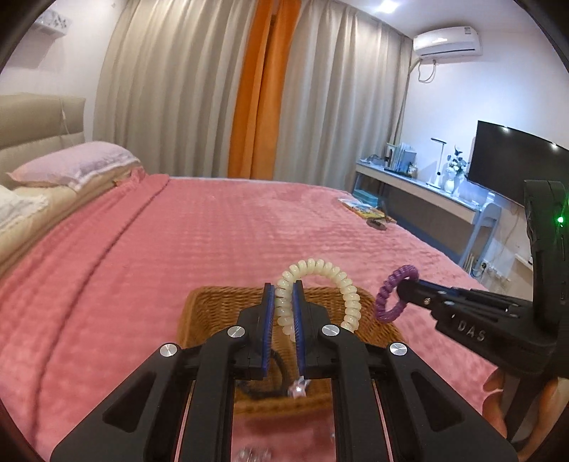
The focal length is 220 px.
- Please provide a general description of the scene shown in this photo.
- The photo shows a bedroom with a large bed covered in pink fabric, tall curtains along the far wall, and a desk and a wall-mounted screen on the right. A brown tray rests on the bed, and a black gripper in the foreground is positioned in front of it. A pale, ridged ring appears at the gripper's tips, while a purple ring is near another black device on the right.
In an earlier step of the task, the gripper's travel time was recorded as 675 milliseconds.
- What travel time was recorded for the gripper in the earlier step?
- 675 milliseconds
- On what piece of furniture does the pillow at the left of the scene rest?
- The bed
- Depth to the point seen at x=199, y=313, please. In meters, please.
- 0.28 m.
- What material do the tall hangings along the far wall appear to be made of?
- Fabric
- Report the depth value at the desk seen at x=420, y=192. In meters, please.
- 1.34 m.
